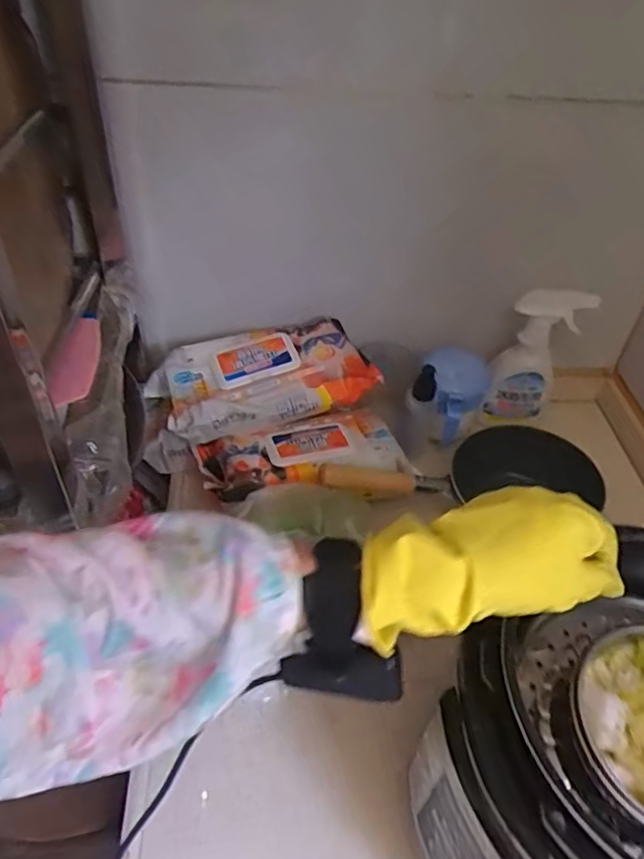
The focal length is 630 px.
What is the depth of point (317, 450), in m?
0.702
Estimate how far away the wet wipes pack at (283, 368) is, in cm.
74.9
